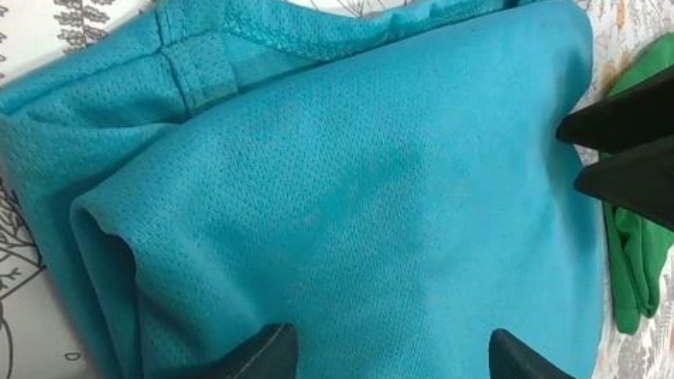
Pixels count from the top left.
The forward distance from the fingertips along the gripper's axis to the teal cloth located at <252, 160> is 1.6 cm.
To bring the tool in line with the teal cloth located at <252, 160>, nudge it left.
